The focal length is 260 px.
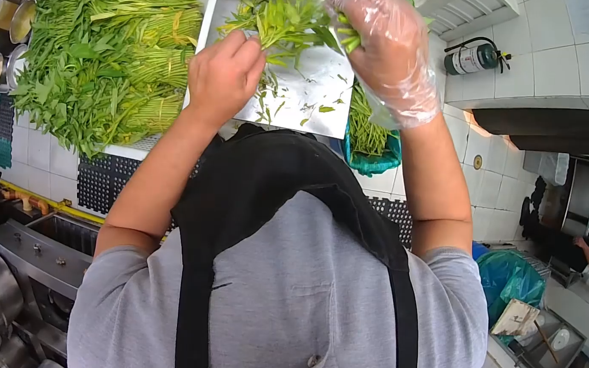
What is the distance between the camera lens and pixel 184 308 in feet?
0.60

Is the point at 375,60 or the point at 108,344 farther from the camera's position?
the point at 375,60

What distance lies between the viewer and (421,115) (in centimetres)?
25.9

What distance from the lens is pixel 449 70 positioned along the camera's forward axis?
1.38 metres

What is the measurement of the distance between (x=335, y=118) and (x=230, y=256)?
0.49 m

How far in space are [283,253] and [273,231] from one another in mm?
29

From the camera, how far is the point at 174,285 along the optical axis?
7.96 inches

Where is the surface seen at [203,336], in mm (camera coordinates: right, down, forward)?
(-65, 120, 169)

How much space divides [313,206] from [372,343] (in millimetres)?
165

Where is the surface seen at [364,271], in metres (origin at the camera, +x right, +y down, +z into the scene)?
(0.070, 0.086, 0.243)

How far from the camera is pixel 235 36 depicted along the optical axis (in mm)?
287

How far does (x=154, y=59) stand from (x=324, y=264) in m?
0.53

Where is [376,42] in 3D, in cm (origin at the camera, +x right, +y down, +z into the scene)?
(7.7, -12.2, 20.0)

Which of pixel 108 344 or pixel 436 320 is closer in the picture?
pixel 108 344

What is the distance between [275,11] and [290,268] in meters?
0.35

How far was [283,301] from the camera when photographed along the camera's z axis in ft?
0.68

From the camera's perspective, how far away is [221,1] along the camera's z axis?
54.0 cm

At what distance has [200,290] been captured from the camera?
0.20 metres

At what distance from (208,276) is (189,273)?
0.02 m

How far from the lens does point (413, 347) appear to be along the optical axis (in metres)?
0.18
